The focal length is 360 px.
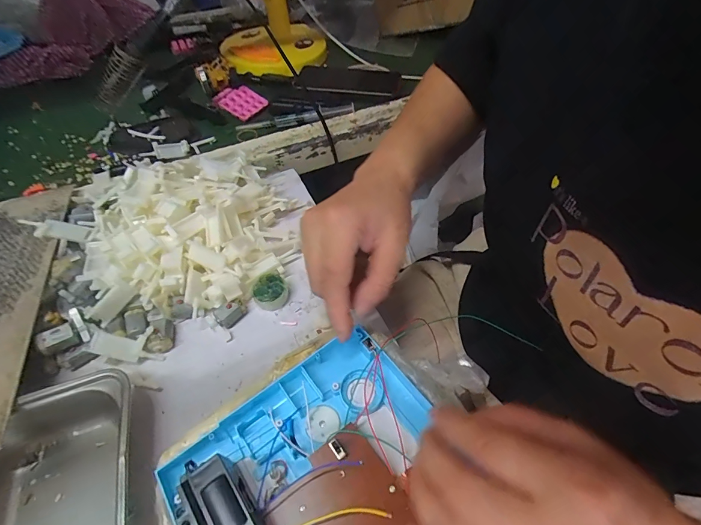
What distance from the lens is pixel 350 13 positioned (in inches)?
32.80

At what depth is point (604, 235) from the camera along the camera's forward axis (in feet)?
0.587

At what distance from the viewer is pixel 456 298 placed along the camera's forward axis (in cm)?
39.1

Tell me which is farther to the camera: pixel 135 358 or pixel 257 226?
pixel 257 226

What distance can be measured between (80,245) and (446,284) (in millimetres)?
386

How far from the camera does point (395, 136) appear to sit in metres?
0.326

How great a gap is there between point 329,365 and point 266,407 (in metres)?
0.053

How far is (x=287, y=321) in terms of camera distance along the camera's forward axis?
0.335 m

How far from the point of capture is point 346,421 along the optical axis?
0.819ft

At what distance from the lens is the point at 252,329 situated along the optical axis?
1.080ft

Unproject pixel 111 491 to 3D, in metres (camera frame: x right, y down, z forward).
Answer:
(-0.167, 0.160, 0.251)

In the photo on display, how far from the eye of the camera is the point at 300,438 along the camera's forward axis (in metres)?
0.243

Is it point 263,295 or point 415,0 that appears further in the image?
point 415,0

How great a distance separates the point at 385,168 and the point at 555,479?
22.3 cm

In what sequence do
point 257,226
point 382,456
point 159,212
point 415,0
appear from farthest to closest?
point 415,0 > point 257,226 > point 159,212 > point 382,456

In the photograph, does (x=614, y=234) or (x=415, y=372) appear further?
(x=415, y=372)

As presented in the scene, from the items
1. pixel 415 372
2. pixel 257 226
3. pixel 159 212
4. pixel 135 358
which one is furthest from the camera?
pixel 257 226

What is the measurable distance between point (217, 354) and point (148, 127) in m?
0.372

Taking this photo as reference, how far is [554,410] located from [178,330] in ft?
1.137

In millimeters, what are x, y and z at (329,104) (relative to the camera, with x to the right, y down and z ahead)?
(-32, -240, 545)

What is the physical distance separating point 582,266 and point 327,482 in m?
0.194

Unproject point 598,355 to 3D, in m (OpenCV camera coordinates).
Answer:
(0.147, 0.055, 0.213)

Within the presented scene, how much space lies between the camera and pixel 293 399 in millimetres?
257
